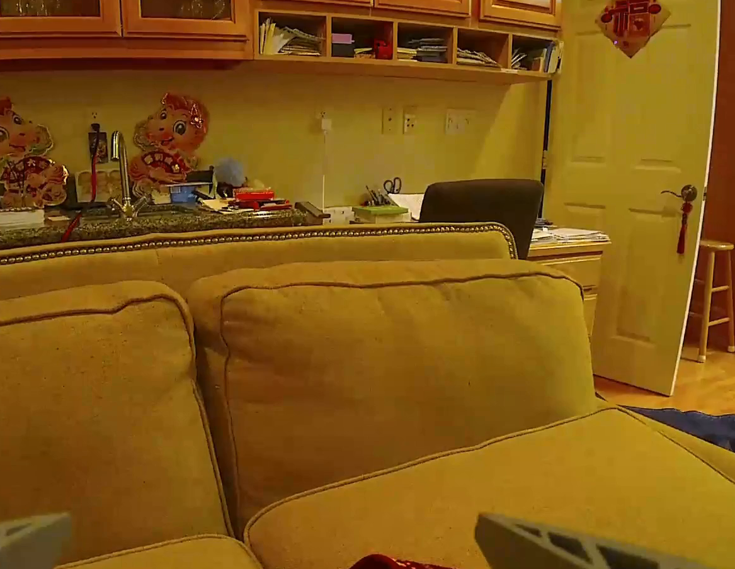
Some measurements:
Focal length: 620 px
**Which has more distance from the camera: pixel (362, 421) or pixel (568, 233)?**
pixel (568, 233)

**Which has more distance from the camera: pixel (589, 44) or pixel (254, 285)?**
pixel (589, 44)

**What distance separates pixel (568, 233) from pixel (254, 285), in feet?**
~6.9 feet

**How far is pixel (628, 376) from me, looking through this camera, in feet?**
~9.5 feet

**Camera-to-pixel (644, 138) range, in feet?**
~9.0 feet

